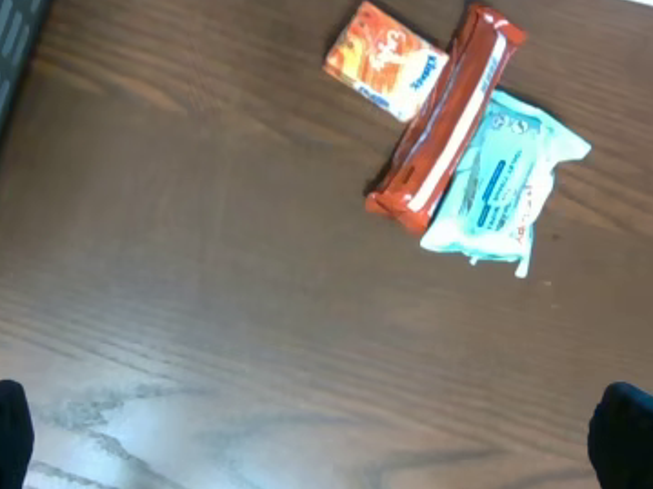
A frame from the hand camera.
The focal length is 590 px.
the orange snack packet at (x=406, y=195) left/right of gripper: right
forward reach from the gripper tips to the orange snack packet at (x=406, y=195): 30.5cm
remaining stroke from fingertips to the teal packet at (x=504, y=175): 31.0cm
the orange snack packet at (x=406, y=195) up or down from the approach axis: down
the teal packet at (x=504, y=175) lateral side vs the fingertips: right
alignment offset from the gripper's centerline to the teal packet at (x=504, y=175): 13.7cm right, 9.0cm down
